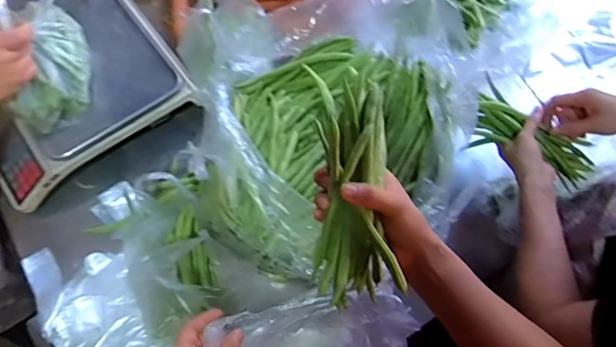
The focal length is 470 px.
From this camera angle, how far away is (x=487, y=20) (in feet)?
2.975

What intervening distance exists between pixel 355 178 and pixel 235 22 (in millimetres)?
491

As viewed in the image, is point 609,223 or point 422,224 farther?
point 609,223

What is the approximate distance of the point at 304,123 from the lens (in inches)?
26.71

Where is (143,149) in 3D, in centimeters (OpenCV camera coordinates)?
(-27.4, -4.0, 78.3)

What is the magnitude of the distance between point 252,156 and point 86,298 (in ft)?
1.201

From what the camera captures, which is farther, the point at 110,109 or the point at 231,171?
the point at 110,109

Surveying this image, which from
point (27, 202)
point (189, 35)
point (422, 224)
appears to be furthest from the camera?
point (27, 202)

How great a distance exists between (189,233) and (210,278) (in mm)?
75

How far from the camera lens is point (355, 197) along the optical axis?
1.377 feet

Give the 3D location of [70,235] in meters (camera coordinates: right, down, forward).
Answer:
(-0.391, 0.101, 0.771)

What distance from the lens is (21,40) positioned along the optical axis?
598 millimetres

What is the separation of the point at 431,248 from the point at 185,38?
445mm

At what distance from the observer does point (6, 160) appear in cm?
73.6

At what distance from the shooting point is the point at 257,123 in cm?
64.7

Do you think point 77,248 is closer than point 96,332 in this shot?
No

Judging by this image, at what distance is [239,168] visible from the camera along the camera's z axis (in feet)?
1.851

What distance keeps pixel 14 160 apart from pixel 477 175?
0.756 metres

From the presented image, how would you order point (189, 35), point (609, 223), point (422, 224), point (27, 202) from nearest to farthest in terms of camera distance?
point (422, 224), point (609, 223), point (189, 35), point (27, 202)

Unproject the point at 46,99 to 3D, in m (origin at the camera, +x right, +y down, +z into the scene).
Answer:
(-0.363, -0.102, 0.650)

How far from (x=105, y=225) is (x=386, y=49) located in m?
0.534

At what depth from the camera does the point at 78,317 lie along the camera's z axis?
26.11 inches

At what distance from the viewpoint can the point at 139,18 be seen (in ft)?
2.622
